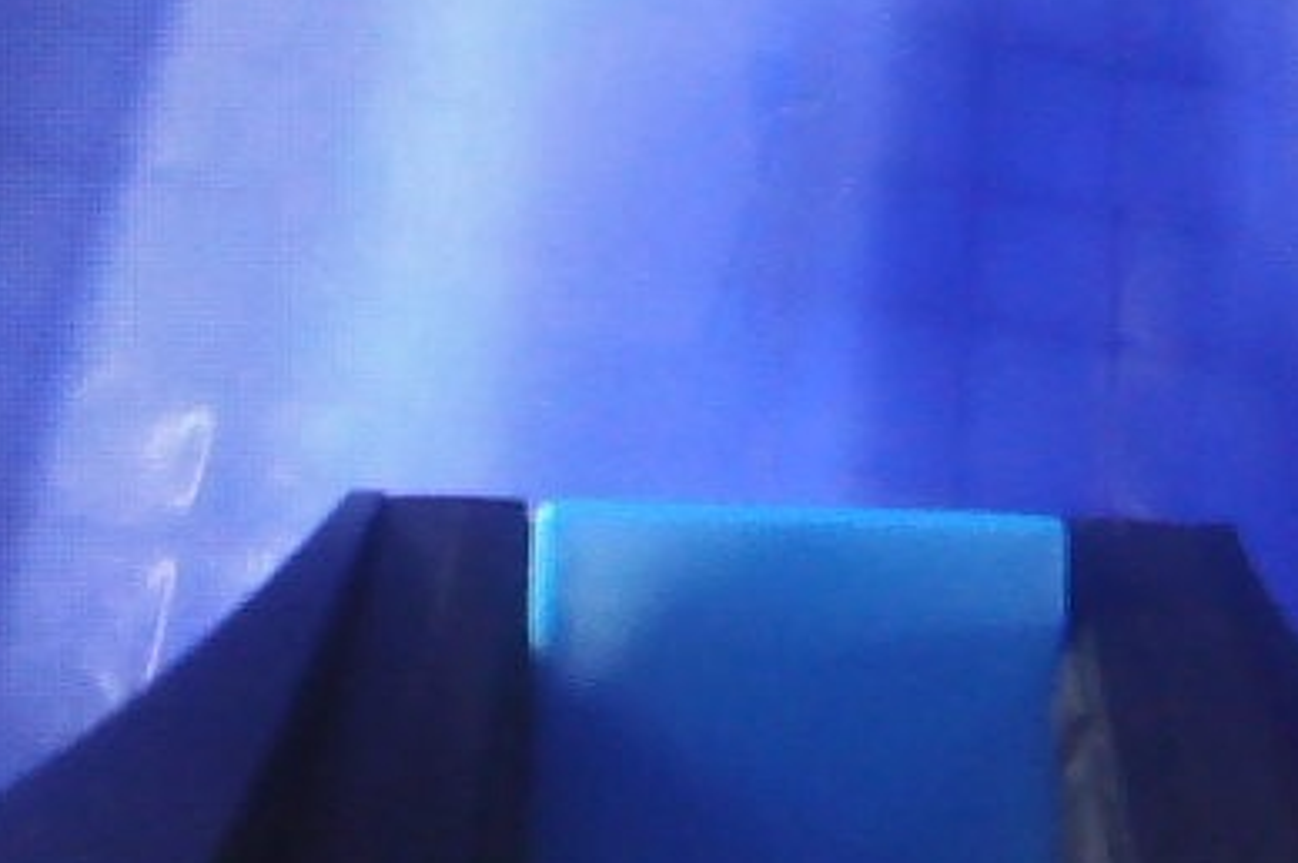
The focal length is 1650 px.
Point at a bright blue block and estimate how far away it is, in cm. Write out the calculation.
Position in the image: (801, 847)
Edges: (538, 782), (1050, 793)
Span in pixels = √((1050 - 538)² + (793 - 782)²) = 512 px
True span ≈ 3.1 cm
Distance from the camera = focal length × true span / span in pixels = 1650 × 3.1 / 512 = 10.0 cm
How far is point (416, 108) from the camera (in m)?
0.313
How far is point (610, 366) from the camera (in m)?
0.301
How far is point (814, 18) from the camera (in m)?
0.338
